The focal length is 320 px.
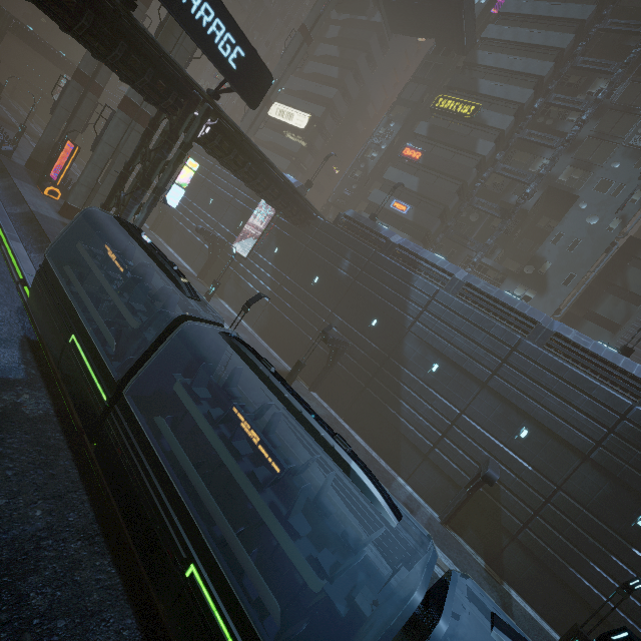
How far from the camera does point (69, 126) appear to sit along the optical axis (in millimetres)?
29953

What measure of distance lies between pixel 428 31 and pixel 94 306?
47344 mm

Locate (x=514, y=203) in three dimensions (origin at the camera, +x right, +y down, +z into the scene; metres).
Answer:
(20.09, -12.09, 33.22)

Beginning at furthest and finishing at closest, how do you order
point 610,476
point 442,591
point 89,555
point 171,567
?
point 610,476
point 89,555
point 171,567
point 442,591

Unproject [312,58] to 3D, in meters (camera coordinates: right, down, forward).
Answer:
(-1.20, -41.70, 51.03)

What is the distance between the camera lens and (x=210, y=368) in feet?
28.6

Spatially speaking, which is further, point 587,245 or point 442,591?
point 587,245

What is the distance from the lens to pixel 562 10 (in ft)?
105

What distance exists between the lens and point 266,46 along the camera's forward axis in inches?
2450

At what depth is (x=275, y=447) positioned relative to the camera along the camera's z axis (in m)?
8.46

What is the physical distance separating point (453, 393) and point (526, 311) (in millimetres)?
6941

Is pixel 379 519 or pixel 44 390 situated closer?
pixel 44 390

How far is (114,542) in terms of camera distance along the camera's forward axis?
28.5 ft

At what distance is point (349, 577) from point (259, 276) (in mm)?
26467

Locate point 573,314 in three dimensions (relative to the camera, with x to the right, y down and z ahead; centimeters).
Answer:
(2392, -52, 3031)

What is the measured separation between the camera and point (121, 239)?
14430mm

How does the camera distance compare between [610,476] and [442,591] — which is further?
[610,476]

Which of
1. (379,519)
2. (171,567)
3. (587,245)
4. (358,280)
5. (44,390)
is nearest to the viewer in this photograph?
(171,567)

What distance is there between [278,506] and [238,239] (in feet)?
96.6

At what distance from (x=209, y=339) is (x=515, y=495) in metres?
19.5

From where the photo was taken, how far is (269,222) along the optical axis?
30844 mm

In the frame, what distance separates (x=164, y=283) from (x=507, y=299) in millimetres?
25361

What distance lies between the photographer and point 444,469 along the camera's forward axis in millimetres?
20281
